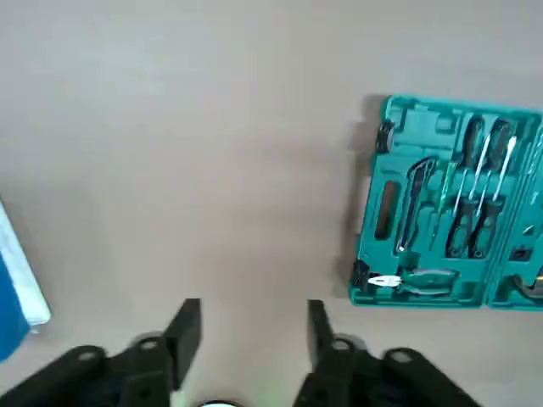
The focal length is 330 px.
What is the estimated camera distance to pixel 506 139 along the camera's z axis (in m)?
0.515

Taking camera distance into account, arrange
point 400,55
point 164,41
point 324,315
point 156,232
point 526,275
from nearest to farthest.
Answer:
point 324,315 < point 164,41 < point 400,55 < point 156,232 < point 526,275

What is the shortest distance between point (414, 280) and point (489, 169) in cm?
22.2

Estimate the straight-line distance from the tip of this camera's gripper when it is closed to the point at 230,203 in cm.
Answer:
38.6

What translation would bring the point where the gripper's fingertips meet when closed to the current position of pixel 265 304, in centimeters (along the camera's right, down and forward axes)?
(-0.6, 12.4, 44.0)

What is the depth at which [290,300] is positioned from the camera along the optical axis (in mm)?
598

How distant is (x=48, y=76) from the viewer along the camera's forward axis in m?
0.454

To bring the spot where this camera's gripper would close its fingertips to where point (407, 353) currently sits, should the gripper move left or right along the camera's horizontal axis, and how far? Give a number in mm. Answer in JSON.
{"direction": "right", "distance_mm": 49}

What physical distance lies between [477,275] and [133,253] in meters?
0.601

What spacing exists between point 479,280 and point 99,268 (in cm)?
66.6

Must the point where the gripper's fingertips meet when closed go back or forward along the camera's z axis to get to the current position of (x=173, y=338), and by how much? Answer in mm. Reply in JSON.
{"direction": "back", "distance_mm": 43}

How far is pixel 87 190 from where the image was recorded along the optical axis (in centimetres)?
50.6

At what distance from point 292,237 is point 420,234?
21.6 centimetres

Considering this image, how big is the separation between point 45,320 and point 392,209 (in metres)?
0.615

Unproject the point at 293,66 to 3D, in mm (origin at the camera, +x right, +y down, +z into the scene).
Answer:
(29, -207, 479)

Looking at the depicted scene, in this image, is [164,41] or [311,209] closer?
[164,41]

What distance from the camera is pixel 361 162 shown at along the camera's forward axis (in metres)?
0.532

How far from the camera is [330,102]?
0.498 metres

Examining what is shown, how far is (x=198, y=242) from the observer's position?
1.798ft

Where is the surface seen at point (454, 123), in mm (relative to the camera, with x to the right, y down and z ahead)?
(281, -132, 507)

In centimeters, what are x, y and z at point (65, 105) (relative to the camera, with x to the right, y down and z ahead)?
(-29.7, -14.7, 46.7)

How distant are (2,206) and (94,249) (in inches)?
5.73

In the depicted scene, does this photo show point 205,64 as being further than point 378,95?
No

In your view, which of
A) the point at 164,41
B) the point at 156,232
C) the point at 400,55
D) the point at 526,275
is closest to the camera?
the point at 164,41

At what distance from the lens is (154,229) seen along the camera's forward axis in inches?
21.06

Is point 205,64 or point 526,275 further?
point 526,275

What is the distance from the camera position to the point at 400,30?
476 mm
